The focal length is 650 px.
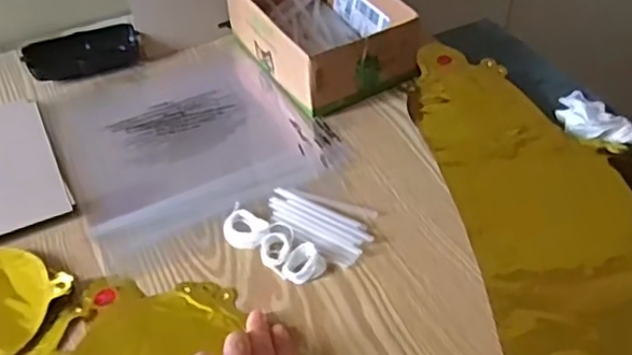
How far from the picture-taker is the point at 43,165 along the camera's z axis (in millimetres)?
590

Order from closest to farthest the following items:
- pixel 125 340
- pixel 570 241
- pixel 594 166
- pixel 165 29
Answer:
pixel 125 340, pixel 570 241, pixel 594 166, pixel 165 29

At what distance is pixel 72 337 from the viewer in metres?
0.456

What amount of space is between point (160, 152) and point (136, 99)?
89mm

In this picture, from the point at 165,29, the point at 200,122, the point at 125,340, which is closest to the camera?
the point at 125,340

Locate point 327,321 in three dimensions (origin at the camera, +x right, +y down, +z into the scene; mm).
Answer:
(9, 101, 455)

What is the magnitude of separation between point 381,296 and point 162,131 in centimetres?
27.8

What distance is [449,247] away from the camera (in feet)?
1.619

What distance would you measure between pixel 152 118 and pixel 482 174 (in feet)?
1.044

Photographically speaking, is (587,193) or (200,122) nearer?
(587,193)

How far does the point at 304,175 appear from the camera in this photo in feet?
1.841

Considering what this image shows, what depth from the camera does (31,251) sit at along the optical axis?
0.510m

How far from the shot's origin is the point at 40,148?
1.976 feet

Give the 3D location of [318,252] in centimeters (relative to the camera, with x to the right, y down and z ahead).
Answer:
(0.2, 5.6, 48.9)

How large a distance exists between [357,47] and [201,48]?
218mm

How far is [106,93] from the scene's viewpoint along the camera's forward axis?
66.9cm

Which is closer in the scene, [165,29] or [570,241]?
[570,241]

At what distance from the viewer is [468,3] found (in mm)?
1039

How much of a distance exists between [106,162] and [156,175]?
0.050m

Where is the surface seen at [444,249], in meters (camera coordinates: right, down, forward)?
(0.099, 0.055, 0.493)

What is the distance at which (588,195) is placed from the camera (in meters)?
0.524

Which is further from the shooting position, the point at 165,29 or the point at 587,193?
the point at 165,29

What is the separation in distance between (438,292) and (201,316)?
0.556 ft
